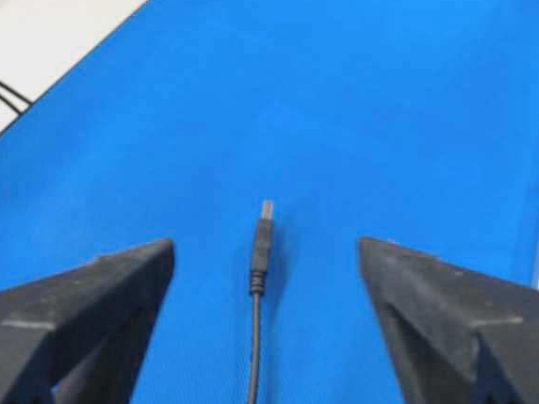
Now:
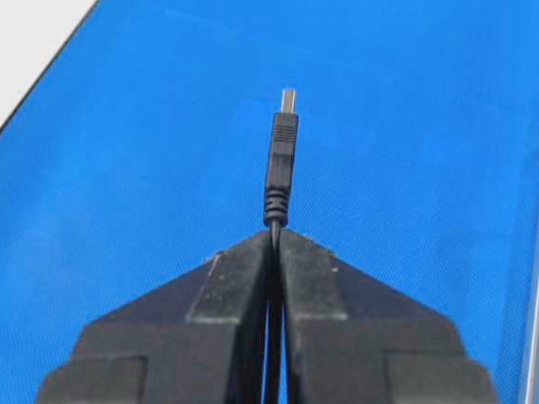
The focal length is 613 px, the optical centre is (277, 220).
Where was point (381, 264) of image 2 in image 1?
hidden
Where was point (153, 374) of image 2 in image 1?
on the gripper
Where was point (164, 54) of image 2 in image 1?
[198, 57]
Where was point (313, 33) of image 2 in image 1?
[338, 58]
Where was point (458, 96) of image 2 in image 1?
[469, 126]
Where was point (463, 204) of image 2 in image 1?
[468, 217]
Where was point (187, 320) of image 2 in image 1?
on the gripper
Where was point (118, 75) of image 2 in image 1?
[153, 70]
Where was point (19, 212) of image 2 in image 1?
[44, 173]
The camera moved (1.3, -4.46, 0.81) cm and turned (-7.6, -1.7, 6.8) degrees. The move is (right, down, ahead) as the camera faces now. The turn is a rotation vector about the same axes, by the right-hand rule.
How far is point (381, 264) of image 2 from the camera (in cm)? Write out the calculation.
Match in image 1: hidden, so can't triangulate
Depth by eye ≈ 27.0 cm
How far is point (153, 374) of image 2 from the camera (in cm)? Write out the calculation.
Match in image 1: it moves with the camera, so can't triangulate
Depth by eye ≈ 8.0 cm
